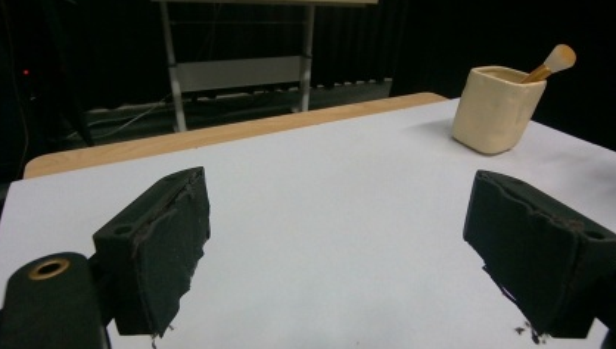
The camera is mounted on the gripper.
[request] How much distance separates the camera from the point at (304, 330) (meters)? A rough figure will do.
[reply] Roughly 0.23 meters from the viewpoint.
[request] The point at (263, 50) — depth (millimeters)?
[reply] The camera is 2152 millimeters from the point at (263, 50).
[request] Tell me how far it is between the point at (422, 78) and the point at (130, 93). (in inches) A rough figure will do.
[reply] Roughly 69 inches.
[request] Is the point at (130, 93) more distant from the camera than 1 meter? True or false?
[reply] True.
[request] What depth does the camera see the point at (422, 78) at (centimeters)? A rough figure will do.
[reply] It's roughly 153 centimeters from the lens.
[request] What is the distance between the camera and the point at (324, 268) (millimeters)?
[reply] The point at (324, 268) sits about 278 millimeters away.
